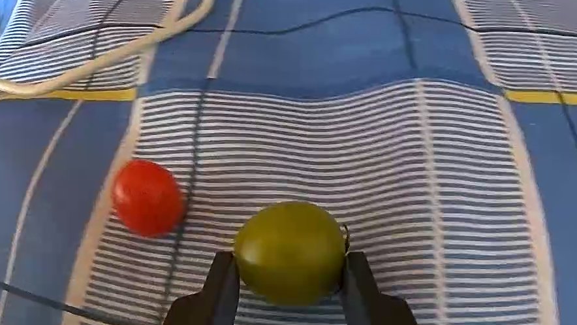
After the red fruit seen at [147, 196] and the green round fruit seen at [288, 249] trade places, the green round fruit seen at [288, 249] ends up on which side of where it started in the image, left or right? Left.
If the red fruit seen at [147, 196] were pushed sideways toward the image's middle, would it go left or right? Right.
